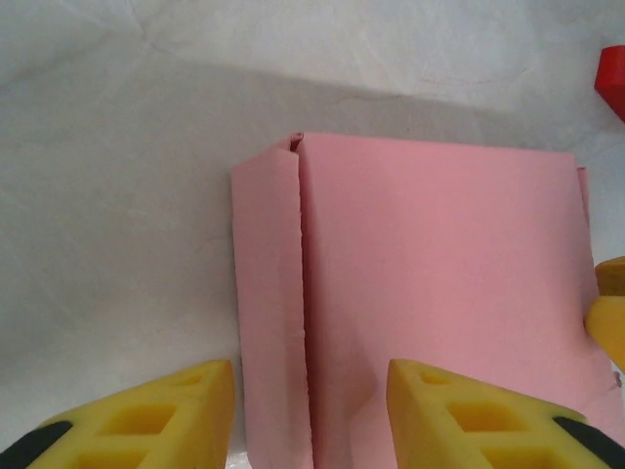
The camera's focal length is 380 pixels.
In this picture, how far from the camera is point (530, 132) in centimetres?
Around 22.1 centimetres

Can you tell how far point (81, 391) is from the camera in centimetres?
Around 11.0 centimetres

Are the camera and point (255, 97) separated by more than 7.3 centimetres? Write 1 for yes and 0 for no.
1

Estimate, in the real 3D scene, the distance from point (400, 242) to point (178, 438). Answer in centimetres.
Around 7.5 centimetres

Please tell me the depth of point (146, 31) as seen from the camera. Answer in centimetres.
Around 11.8 centimetres

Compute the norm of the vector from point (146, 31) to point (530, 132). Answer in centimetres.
Around 20.8 centimetres

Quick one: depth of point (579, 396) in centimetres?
Around 15.4 centimetres

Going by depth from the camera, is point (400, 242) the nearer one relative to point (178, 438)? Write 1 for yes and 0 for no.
0

